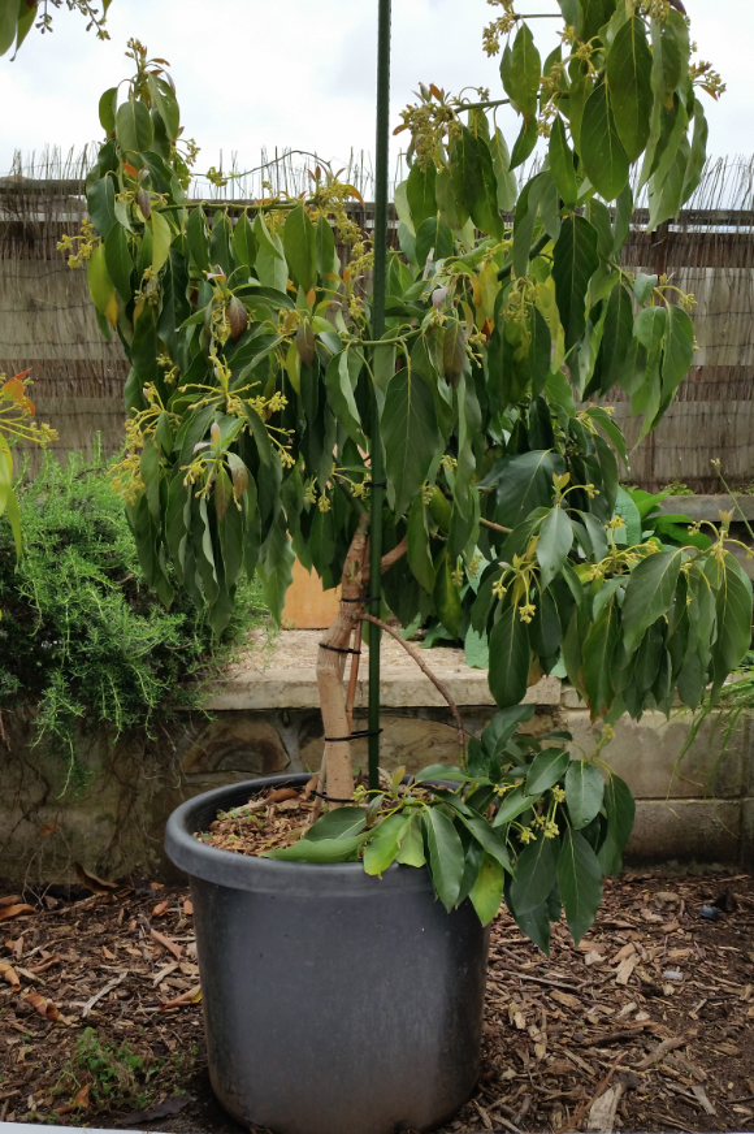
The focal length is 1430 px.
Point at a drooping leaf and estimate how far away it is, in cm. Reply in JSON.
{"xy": [631, 86], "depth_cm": 172.9}
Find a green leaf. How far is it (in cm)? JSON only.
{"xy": [408, 436], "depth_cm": 204.8}
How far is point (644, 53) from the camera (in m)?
1.73
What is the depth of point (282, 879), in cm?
221.2
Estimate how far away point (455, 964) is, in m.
2.37
